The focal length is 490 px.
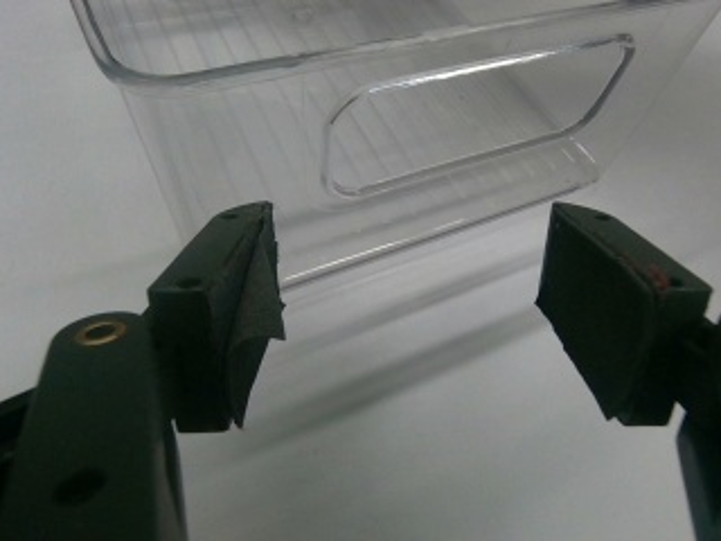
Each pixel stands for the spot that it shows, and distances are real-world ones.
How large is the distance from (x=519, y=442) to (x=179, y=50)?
199 mm

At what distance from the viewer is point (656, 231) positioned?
18.0cm

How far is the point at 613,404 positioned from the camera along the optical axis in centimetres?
8.1

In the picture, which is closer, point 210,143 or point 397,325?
point 397,325

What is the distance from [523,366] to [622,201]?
8.6cm

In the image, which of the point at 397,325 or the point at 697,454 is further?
the point at 397,325

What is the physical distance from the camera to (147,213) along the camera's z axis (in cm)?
16.4

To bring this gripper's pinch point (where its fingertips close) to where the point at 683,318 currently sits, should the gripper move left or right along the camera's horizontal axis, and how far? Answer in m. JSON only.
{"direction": "right", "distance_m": 0.038}

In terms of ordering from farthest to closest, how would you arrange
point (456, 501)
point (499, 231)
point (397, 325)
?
1. point (499, 231)
2. point (397, 325)
3. point (456, 501)

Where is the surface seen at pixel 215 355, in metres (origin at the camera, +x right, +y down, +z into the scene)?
(-0.023, 0.013, 0.079)

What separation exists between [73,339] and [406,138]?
14.6 cm

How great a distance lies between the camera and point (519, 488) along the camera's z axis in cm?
12.9

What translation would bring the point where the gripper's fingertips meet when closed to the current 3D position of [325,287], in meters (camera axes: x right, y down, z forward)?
(-0.022, 0.010, 0.048)

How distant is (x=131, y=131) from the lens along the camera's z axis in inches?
7.16

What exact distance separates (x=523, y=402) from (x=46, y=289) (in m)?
0.144

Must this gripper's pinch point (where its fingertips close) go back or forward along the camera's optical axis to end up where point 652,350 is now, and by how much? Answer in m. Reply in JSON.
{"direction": "back", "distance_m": 0.034}

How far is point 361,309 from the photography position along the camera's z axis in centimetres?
15.3

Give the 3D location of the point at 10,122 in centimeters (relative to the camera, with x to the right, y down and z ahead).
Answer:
(-12.4, -5.2, 18.0)

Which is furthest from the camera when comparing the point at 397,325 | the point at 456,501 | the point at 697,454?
the point at 397,325

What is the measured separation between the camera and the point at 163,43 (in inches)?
8.26

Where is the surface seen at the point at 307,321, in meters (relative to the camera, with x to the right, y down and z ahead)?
(-0.016, 0.015, 0.150)

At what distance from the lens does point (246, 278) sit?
9.2cm

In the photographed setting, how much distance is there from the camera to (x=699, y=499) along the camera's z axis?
0.064m

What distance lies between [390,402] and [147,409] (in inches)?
3.38

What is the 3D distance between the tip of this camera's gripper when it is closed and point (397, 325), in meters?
0.049

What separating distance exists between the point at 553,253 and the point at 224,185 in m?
0.116

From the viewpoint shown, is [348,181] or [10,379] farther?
[348,181]
